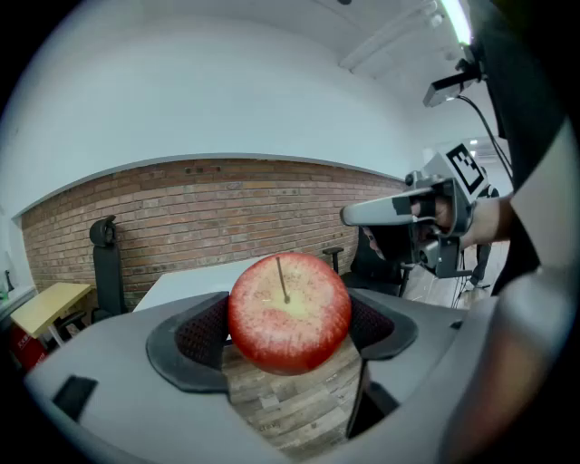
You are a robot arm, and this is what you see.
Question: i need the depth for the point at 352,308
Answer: About 83 millimetres.

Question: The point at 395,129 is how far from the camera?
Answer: About 1488 millimetres.

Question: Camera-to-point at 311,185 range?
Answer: About 1073 millimetres.

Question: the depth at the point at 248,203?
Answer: About 869 millimetres.

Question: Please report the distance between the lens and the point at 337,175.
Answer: About 1197 millimetres.

